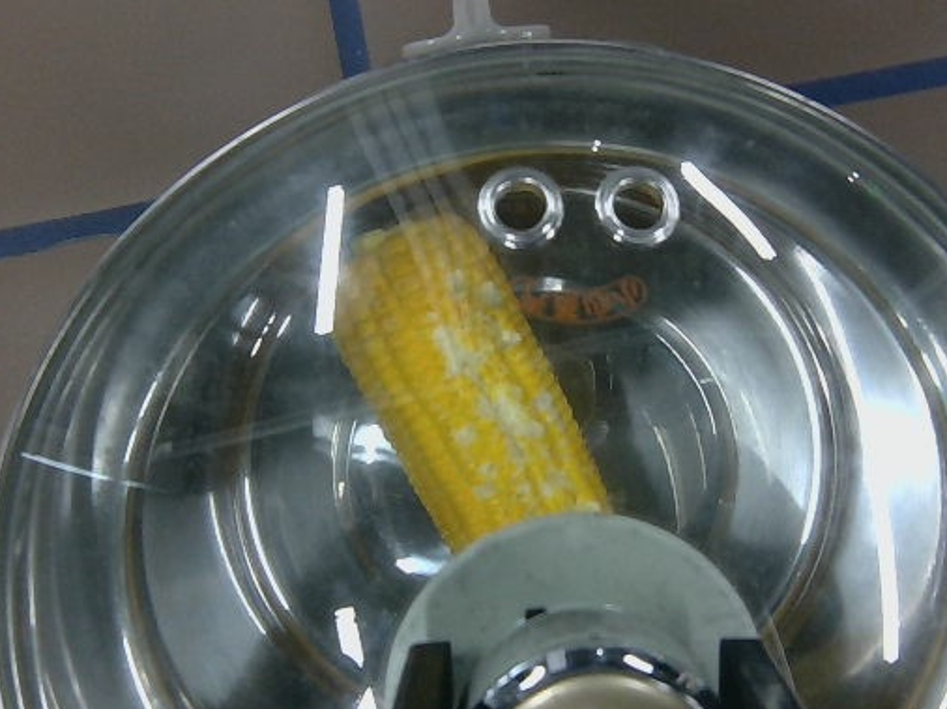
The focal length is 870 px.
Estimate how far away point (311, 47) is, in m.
0.299
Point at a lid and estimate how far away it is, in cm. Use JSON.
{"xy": [393, 242], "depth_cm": 22.3}
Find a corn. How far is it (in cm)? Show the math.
Location: (435, 341)
Edges: (382, 424), (538, 347)
Size in the image = √((538 - 382)² + (424 - 347)²) = 174 px
Actual size ≈ 4.8 cm
Distance = focal length × actual size / size in the image = 870 × 4.8 / 174 = 24.0 cm
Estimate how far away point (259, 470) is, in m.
0.250
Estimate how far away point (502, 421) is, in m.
0.232
